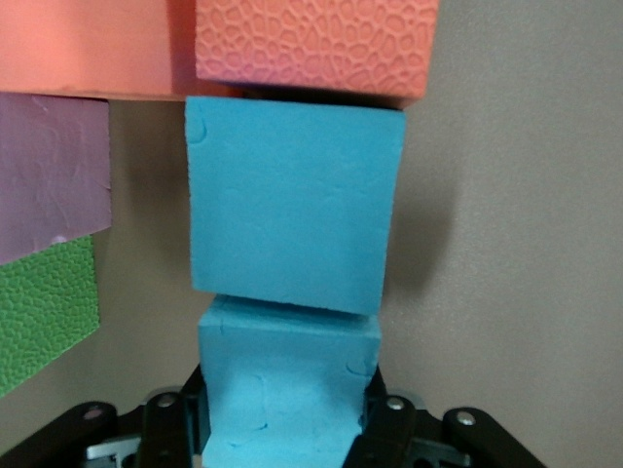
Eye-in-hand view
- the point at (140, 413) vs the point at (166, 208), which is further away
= point at (166, 208)
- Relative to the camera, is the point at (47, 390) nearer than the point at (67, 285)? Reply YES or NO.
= NO
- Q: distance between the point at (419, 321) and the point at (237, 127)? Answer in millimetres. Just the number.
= 121
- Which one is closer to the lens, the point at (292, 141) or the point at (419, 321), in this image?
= point at (292, 141)
